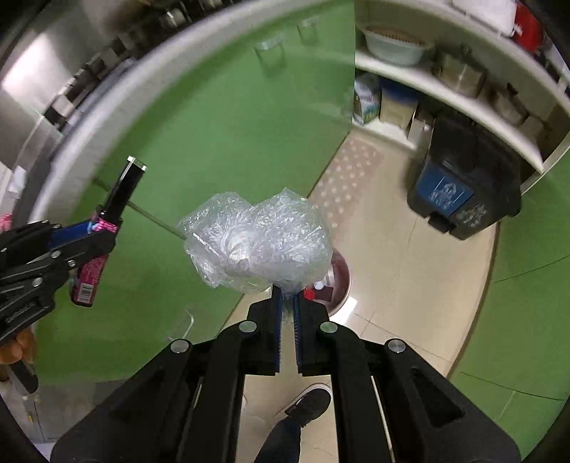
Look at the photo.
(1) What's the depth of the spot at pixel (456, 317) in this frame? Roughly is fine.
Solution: 0.65 meters.
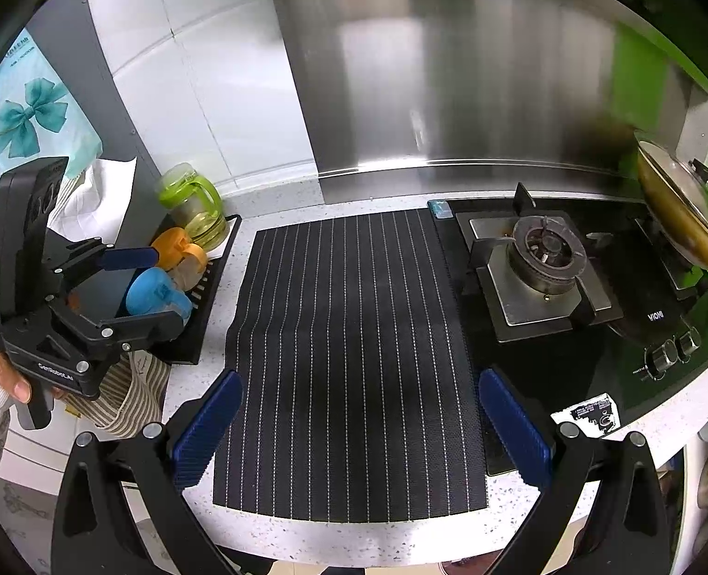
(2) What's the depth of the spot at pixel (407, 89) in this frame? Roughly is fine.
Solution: 0.34 meters.
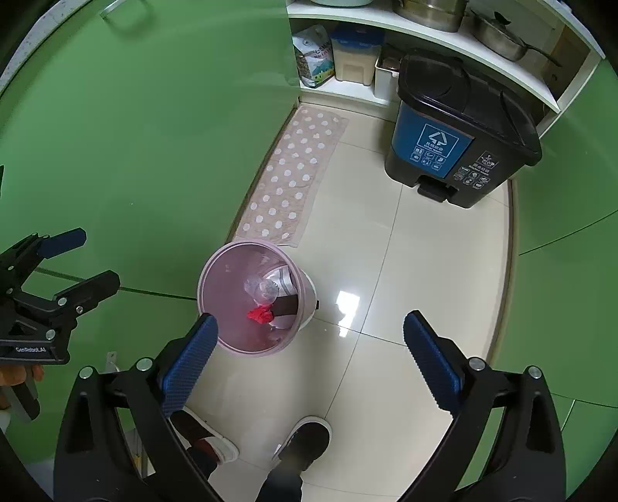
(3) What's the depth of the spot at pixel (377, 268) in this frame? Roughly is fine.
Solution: 0.68 meters.
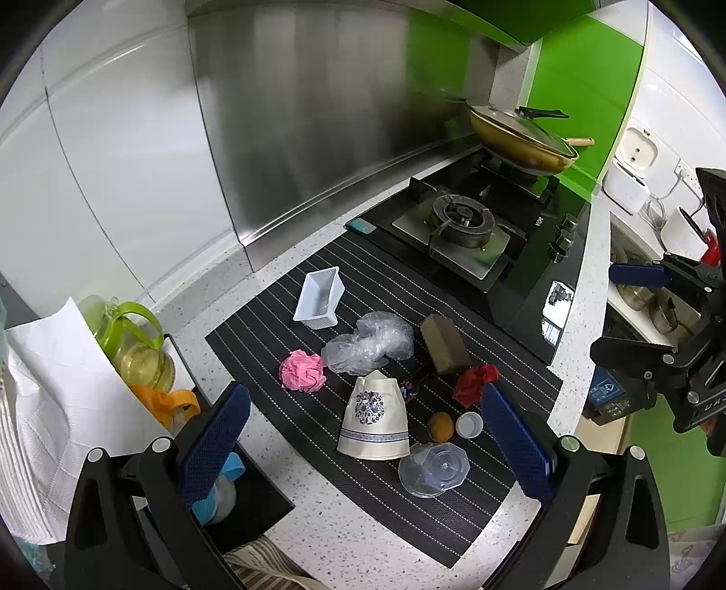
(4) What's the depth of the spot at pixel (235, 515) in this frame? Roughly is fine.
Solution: 0.22 meters.
